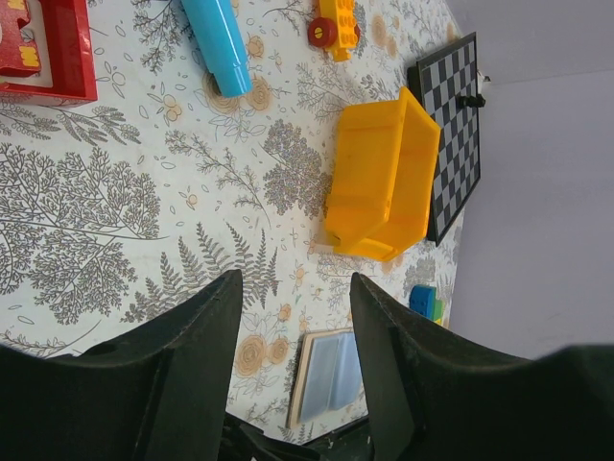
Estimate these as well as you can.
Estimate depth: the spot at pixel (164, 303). Approximately 0.277 m
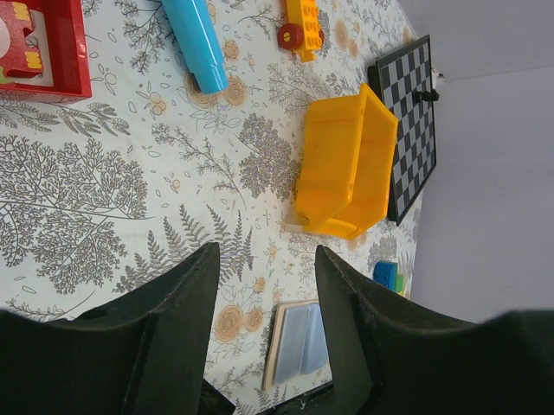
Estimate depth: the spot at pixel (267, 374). Approximately 0.407 m
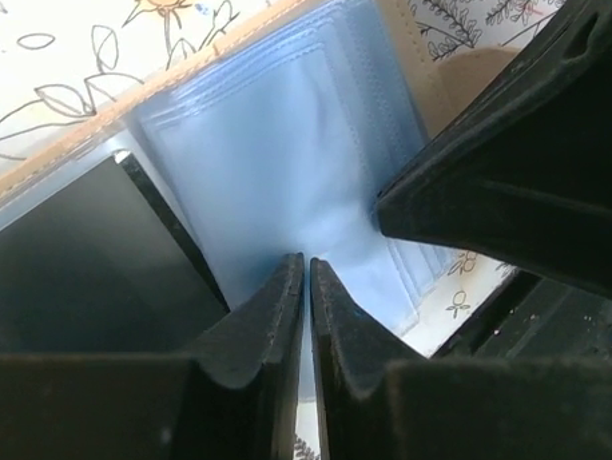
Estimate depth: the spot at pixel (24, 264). Approximately 0.118 m
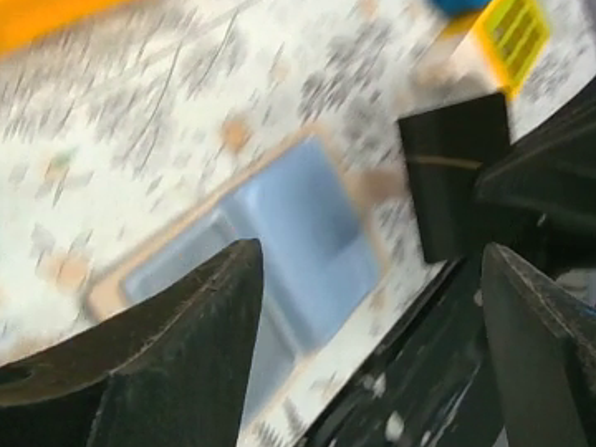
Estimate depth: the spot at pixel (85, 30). Approximately 0.283 m
